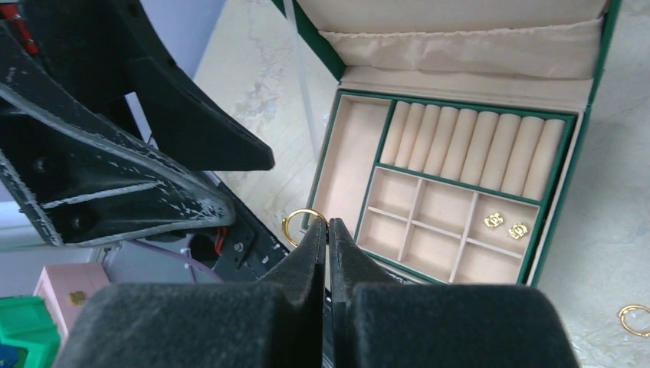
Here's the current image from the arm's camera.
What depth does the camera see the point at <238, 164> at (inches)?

7.9 inches

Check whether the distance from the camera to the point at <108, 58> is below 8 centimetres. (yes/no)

No

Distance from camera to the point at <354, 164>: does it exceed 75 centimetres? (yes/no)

No

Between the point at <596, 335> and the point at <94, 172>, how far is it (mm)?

361 millimetres

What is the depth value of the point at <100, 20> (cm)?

16.9 centimetres

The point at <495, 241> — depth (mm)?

273 millimetres

